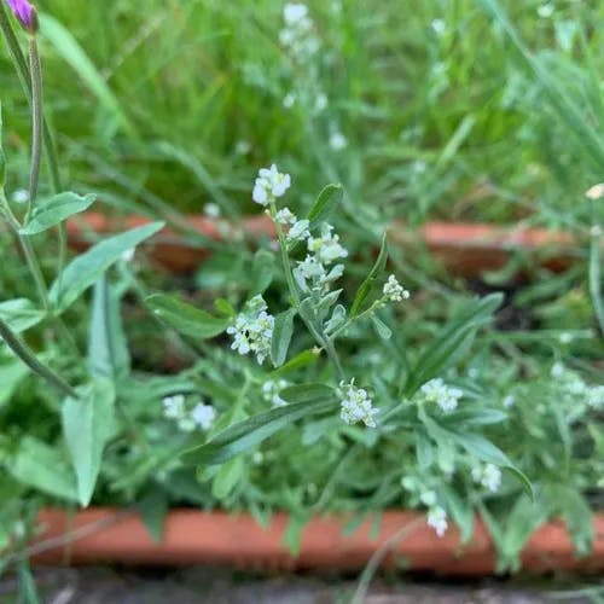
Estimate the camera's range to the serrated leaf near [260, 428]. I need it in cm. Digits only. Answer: 51.6
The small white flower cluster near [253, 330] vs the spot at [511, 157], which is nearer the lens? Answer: small white flower cluster near [253, 330]
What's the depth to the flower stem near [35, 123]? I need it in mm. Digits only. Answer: 487
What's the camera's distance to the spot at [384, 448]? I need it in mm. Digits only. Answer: 686
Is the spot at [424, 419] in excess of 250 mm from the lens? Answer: Yes
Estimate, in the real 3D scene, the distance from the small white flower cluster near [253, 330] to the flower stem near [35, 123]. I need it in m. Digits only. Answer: 0.102
